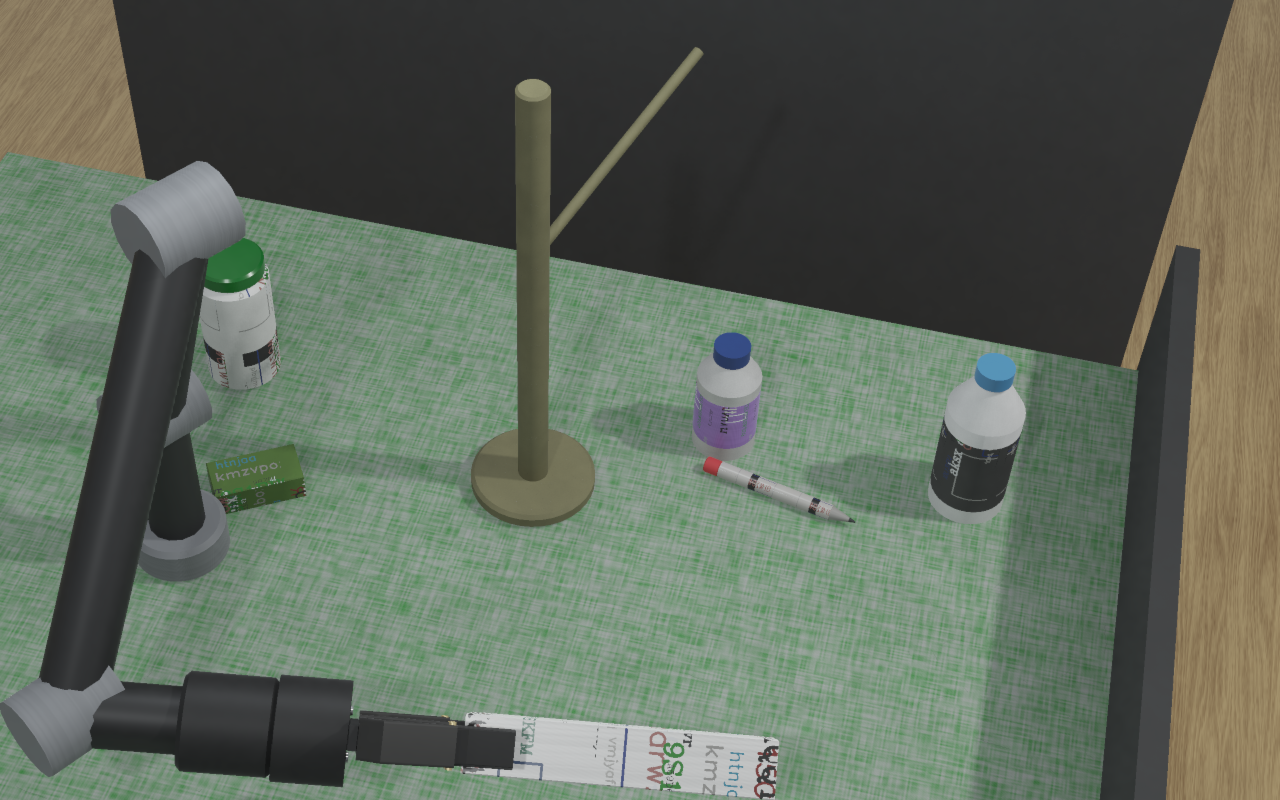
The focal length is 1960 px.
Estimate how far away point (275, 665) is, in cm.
147.0
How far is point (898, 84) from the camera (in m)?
1.892
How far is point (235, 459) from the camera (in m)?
1.579
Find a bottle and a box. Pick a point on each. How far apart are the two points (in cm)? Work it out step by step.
Bottle: pixel (727, 399), depth ≈ 157.8 cm
Box: pixel (257, 478), depth ≈ 156.6 cm
Gap in the image plane ≈ 38.2 cm
Depth gap = 157.8 - 156.6 = 1.2 cm
Straight-line distance = √(gap in the image plane² + depth gap²) = √(38.2² + 1.2²) = 38.2 cm
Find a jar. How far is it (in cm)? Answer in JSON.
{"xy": [239, 318], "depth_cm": 159.9}
